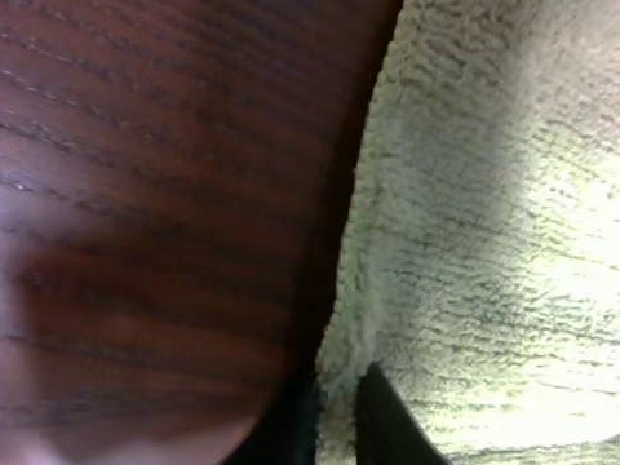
[request] Compute the depth of the cloth @ (561,220) in camera coordinates. (in centimetres)
[reply] Approximately 11 cm
[request] Point (399,416) vs point (350,283), which is nearer the lens?
[reply] Point (399,416)
[request] In this picture, how far from the camera is point (150,225)? (in centimetres)
[reply] Approximately 8 cm
[request] Report the point-to-point distance between point (350,283) and the cloth @ (561,220). (in centimetres)
[reply] Approximately 6 cm
[request] Please tell me the depth of point (52,371) as seen from the camera. (in centimetres)
[reply] Approximately 8 cm
[request] How far do you reckon point (491,224) is from point (472,100)? (in centimetres)
[reply] Approximately 3 cm
